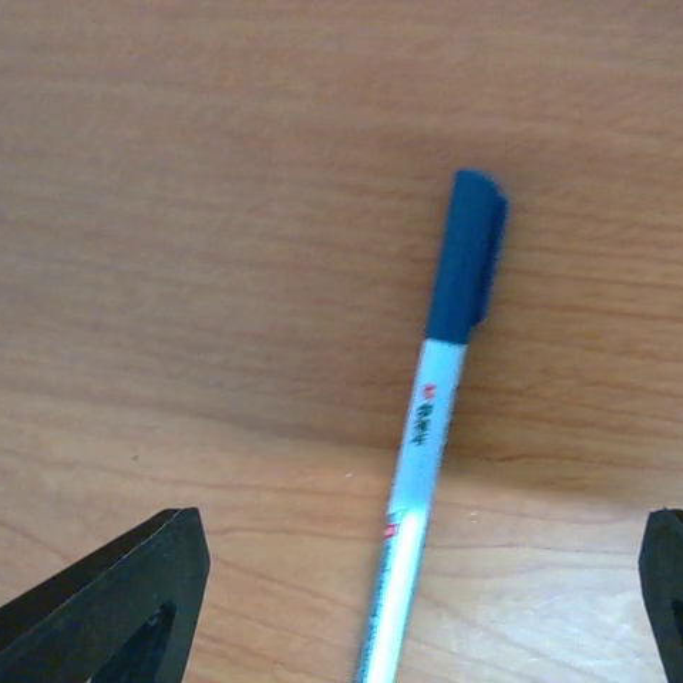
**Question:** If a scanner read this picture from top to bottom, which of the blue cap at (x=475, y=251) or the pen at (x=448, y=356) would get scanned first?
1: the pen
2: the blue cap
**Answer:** 2

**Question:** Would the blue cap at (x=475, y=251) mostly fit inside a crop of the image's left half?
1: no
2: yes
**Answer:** 1

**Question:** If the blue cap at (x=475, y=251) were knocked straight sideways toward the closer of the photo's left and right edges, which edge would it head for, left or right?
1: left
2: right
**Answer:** 2

